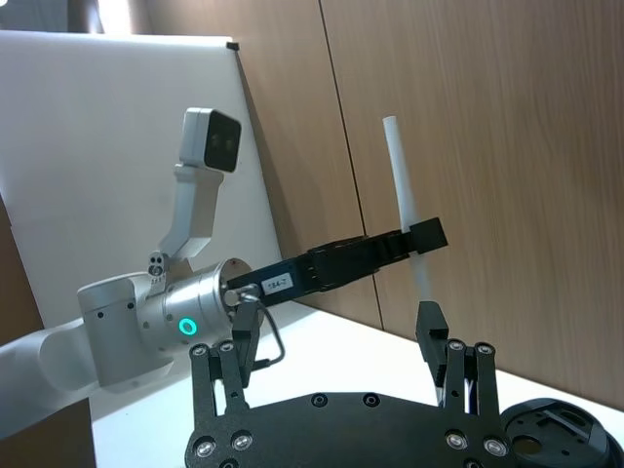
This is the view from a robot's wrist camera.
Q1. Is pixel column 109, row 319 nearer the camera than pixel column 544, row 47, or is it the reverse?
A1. Pixel column 109, row 319.

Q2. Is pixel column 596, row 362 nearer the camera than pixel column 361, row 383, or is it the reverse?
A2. Pixel column 596, row 362.

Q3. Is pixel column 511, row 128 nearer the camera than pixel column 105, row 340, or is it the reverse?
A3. Pixel column 105, row 340.

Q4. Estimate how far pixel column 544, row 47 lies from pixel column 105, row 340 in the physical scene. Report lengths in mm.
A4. 489 mm.

